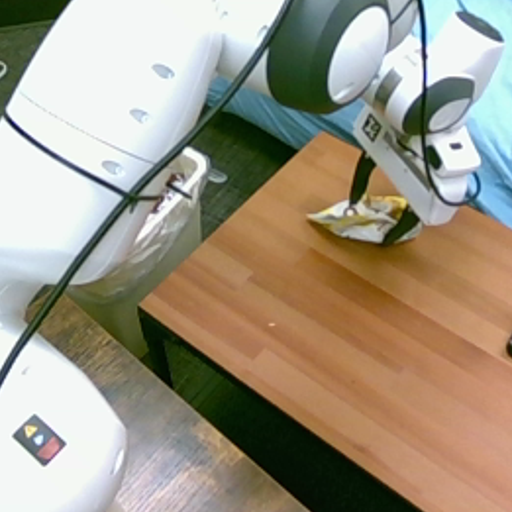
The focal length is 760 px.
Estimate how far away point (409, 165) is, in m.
1.02
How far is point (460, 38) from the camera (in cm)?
87.8
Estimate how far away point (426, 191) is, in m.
0.99
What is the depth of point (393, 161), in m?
1.04
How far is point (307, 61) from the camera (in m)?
0.48
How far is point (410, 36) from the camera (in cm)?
66.2
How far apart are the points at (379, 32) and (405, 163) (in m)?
0.55
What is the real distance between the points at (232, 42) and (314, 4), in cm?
6.3
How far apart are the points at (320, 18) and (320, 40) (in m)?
0.01
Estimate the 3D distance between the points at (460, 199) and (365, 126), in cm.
17.9
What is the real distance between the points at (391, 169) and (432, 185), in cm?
7.8
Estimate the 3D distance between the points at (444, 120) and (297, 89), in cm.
42.7
